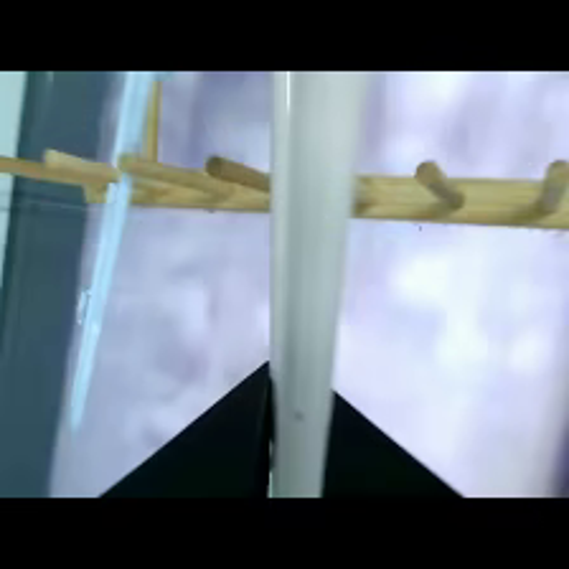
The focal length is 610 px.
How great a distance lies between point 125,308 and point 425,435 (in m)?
0.190

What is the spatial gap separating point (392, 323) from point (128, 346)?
162 millimetres

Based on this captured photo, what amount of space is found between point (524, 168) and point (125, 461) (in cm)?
27.4

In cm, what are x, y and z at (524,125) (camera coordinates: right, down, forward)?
(11.9, -7.8, 28.1)

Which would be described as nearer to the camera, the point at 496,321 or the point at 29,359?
the point at 496,321

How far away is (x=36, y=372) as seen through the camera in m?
0.401

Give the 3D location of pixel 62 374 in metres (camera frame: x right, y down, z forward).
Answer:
(-0.131, 0.052, 0.393)

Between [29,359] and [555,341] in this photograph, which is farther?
[29,359]

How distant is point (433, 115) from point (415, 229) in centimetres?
5.6

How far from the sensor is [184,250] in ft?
1.169

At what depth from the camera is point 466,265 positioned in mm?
290

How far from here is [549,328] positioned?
275 millimetres

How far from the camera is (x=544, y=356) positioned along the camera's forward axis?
0.903 ft

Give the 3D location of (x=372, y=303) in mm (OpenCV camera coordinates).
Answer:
(54, 5, 309)

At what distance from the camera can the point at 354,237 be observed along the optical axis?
313 mm

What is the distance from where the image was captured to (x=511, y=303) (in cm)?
28.1

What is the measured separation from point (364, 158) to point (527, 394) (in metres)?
0.138

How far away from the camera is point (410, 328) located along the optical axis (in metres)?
0.301

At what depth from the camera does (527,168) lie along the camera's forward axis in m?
0.280

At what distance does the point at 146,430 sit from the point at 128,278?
93 millimetres
